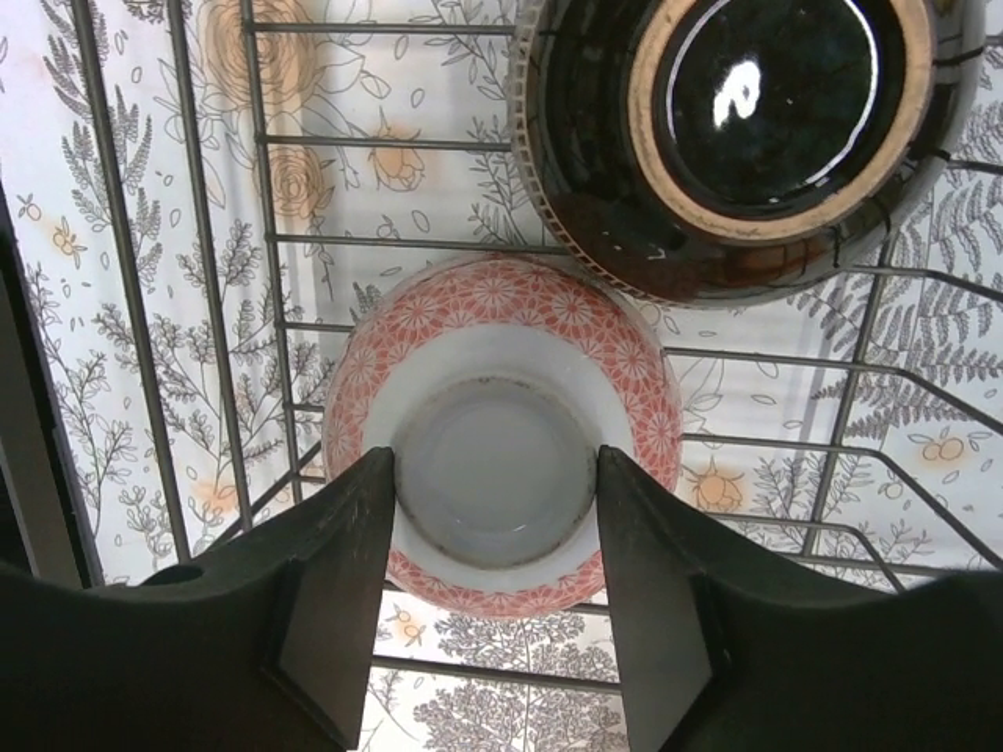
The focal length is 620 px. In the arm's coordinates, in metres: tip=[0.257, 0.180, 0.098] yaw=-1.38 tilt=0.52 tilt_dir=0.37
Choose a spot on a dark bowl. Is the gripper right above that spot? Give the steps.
Dark bowl: pixel (737, 127)
Going straight down, the gripper lands at: (496, 461)
Offset right in the image ≈ 0.047 m
Offset up in the image ≈ 0.075 m
Image right, in the arm's axes = (cos(yaw), sin(yaw)) = (cos(-1.38), sin(-1.38)) = (0.190, -0.982)
Image up, in the arm's axes = (-sin(yaw), cos(yaw)) = (0.982, 0.190)
Move = offset right · image right + offset up · image up = 0.047 · (0.190, -0.982) + 0.075 · (0.982, 0.190) = (0.083, -0.032) m
Target = tip + move = (0.257, 0.180) + (0.083, -0.032) = (0.340, 0.148) m
Length of the move = √(0.083² + (-0.032)²) = 0.089 m
Lined up (within 0.02 m)? 0.089 ≥ 0.02, so no
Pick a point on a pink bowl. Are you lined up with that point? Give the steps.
Pink bowl: pixel (502, 329)
Going straight down, the gripper lands at: (496, 461)
Offset right in the image ≈ 0.001 m
Offset up in the image ≈ 0.031 m
Image right, in the arm's axes = (cos(yaw), sin(yaw)) = (cos(-1.38), sin(-1.38)) = (0.190, -0.982)
Image up, in the arm's axes = (-sin(yaw), cos(yaw)) = (0.982, 0.190)
Move = offset right · image right + offset up · image up = 0.001 · (0.190, -0.982) + 0.031 · (0.982, 0.190) = (0.031, 0.005) m
Target = tip + move = (0.257, 0.180) + (0.031, 0.005) = (0.288, 0.185) m
Length of the move = √(0.031² + 0.005²) = 0.031 m
Lined up (within 0.02 m)? 0.031 ≥ 0.02, so no
